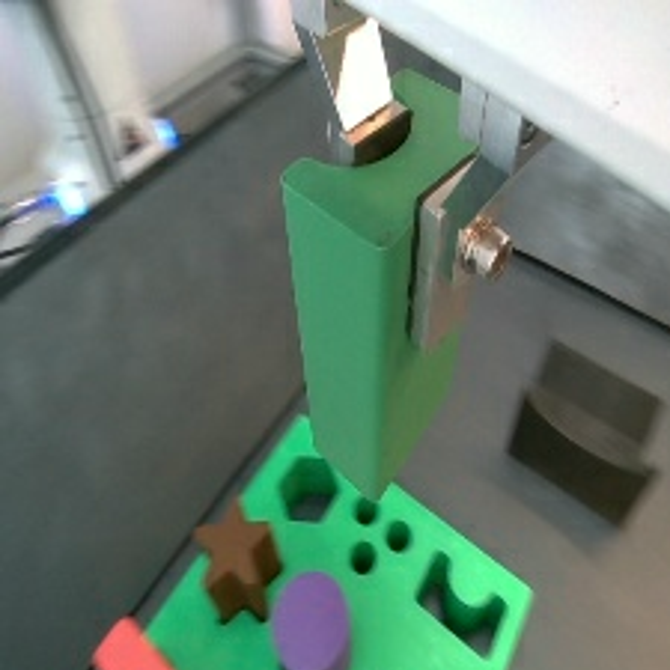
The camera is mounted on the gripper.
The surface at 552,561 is 0.0 in above the table.
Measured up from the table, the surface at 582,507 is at 0.0 in.
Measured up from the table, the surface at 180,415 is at 2.1 in.
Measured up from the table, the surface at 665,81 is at 14.6 in.
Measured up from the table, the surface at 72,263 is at 6.0 in.
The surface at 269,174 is 4.8 in above the table.
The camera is 15.7 in above the table.
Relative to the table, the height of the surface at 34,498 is 3.2 in.
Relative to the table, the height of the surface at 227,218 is 4.6 in.
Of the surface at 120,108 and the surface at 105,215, the surface at 120,108 is lower.
